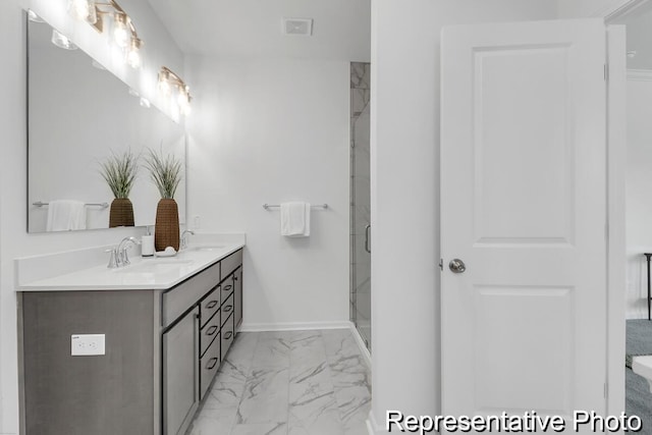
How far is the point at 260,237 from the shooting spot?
3.23 m

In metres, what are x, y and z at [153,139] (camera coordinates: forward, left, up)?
(2.49, 1.27, 0.58)

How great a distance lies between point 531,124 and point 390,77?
26.0 inches

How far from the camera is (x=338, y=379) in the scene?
228cm

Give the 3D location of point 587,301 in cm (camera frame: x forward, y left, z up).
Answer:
(148, -114, -36)

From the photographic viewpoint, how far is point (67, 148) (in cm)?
163

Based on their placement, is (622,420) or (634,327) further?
(634,327)

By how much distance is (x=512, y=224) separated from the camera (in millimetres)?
1508

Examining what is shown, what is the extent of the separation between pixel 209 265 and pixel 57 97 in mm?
1073

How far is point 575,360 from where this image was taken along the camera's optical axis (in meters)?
1.49

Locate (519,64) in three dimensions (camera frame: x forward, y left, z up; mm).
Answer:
(1497, -850, 673)

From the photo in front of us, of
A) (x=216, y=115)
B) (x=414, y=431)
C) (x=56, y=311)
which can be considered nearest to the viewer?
(x=56, y=311)

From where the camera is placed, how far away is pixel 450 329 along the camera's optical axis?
1.53 metres

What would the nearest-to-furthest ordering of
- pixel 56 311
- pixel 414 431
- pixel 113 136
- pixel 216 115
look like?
pixel 56 311
pixel 414 431
pixel 113 136
pixel 216 115

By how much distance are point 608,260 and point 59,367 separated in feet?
7.55

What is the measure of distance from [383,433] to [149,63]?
9.17 feet

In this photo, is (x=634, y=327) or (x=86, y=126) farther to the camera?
(x=634, y=327)

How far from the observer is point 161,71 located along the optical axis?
2.62 meters

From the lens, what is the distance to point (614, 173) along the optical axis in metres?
1.47

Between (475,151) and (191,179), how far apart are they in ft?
8.35

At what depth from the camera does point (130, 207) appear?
7.05 feet

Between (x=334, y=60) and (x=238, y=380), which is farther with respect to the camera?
(x=334, y=60)

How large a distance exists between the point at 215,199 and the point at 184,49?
1.37 metres
